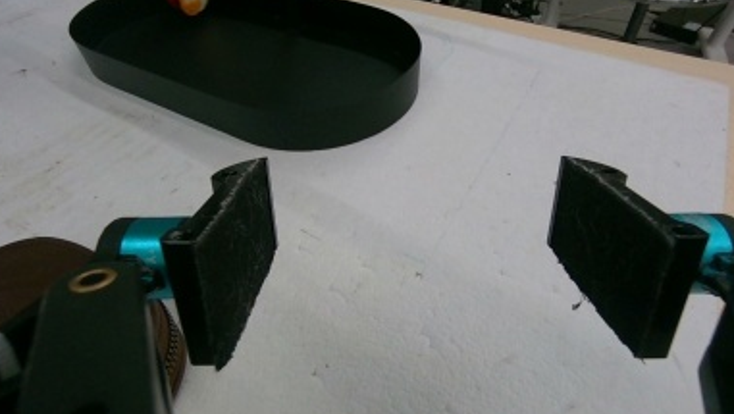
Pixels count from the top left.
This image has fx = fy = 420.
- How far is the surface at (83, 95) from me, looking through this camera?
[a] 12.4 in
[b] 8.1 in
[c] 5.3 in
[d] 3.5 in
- a
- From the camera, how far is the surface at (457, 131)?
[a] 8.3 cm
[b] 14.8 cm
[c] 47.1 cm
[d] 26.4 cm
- d
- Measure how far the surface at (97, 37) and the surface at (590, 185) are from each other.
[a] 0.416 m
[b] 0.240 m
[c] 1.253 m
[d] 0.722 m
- a
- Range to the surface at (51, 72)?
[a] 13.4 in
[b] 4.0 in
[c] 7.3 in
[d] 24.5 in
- a
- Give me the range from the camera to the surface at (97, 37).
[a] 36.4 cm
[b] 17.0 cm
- a
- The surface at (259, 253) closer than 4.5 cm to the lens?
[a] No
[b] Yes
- a
